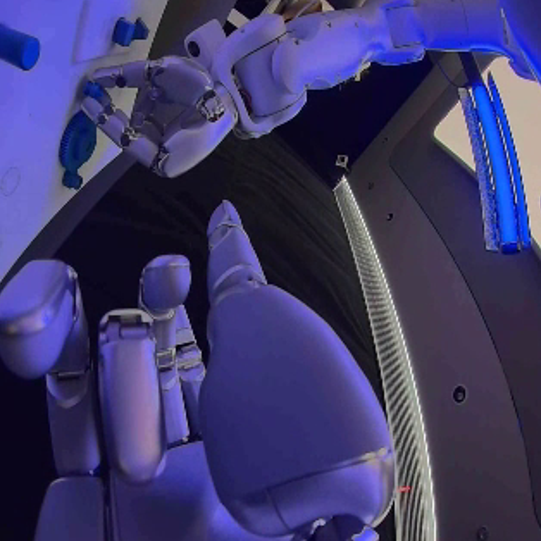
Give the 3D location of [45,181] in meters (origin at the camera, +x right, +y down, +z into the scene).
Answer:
(-0.241, -0.089, 0.171)

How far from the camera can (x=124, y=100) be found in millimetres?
276

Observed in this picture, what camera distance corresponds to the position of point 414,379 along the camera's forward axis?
1.419 metres

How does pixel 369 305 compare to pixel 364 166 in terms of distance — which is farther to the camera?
pixel 364 166

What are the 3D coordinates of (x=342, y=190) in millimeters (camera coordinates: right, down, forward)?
(951, -846, 2975)

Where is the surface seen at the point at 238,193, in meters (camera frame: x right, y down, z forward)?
(-0.188, -0.378, 1.390)

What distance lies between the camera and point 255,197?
1.516 m

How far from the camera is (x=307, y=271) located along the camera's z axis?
5.024 ft

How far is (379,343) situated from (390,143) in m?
1.946

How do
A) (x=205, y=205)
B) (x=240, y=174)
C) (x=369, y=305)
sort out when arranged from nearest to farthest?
(x=205, y=205)
(x=240, y=174)
(x=369, y=305)

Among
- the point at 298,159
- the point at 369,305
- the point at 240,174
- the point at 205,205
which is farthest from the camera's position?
the point at 298,159

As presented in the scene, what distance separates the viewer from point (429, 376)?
1339 mm

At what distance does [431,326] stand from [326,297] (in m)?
0.824

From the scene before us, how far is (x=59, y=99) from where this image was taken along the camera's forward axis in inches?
5.48

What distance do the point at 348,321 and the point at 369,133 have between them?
7.151ft

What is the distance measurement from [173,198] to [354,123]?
259.4cm

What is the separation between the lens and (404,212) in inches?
81.31

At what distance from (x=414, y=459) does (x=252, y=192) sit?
1730 millimetres

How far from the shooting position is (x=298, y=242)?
1.638m

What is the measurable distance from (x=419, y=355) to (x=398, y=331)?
240 mm

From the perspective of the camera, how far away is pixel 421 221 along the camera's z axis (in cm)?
187.2

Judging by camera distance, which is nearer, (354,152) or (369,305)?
(369,305)

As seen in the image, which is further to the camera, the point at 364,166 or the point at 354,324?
the point at 364,166
